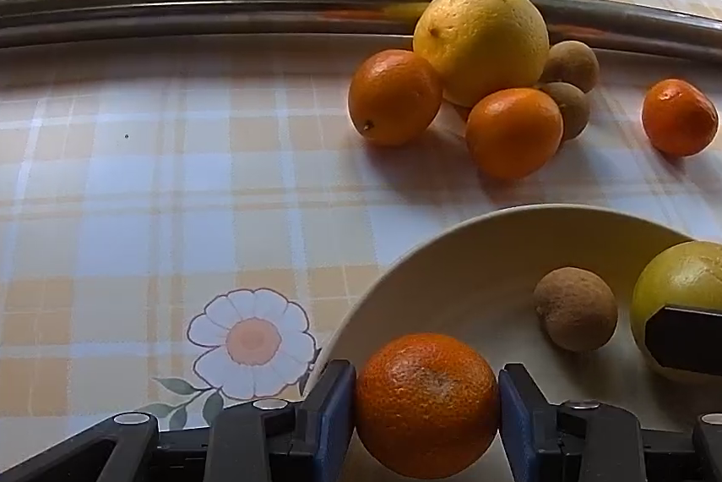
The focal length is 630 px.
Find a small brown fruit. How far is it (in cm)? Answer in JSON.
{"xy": [572, 302], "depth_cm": 19.8}
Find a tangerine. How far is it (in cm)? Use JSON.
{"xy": [427, 404], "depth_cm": 13.4}
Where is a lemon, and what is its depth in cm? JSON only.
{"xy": [484, 38], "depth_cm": 24.2}
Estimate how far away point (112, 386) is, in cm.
17.1
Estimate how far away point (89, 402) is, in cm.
16.6
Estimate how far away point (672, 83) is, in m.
0.284
